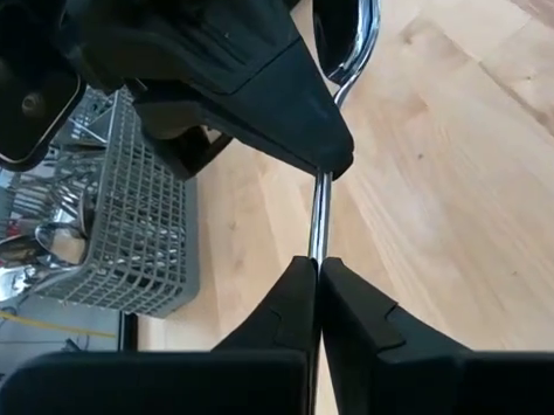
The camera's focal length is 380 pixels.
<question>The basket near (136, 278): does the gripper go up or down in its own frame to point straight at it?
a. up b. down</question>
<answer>b</answer>
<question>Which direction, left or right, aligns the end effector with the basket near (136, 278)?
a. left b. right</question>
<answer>a</answer>
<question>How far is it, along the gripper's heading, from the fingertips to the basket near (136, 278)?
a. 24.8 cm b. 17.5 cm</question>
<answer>a</answer>
